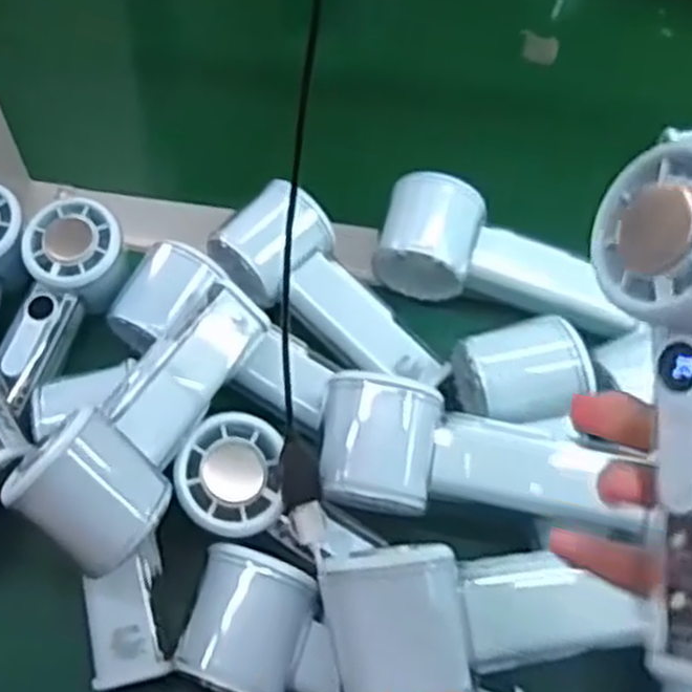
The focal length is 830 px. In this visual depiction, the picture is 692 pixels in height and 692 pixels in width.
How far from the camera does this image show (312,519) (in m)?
0.412

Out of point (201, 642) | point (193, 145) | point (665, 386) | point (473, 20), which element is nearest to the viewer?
point (665, 386)

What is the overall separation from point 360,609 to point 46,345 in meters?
0.217

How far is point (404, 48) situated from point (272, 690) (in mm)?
581

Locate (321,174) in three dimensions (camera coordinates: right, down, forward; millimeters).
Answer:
(-26, -179, 860)

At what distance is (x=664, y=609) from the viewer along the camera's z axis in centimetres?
26.8

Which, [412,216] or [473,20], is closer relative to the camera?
[412,216]

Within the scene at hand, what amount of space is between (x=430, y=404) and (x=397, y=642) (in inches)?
4.28

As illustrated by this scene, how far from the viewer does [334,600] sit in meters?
0.376

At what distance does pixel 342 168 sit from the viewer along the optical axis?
854mm

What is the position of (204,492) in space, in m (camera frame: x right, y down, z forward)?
(-0.069, 0.069, 0.411)

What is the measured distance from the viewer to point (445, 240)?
1.624ft

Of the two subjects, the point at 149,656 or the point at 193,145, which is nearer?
the point at 149,656

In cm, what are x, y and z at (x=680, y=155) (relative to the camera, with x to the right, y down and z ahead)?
(10.3, -6.1, 27.3)

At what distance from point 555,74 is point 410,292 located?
36.2 centimetres

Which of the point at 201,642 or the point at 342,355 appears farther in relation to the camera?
the point at 342,355

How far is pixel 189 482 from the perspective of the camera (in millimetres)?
411

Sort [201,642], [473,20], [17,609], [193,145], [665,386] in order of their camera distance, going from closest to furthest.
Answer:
1. [665,386]
2. [201,642]
3. [17,609]
4. [473,20]
5. [193,145]

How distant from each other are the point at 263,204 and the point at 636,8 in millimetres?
407

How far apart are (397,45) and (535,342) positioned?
0.419 m

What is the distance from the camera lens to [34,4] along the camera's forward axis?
78.8 cm

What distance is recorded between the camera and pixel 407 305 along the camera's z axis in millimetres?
526

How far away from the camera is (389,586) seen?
0.376 meters
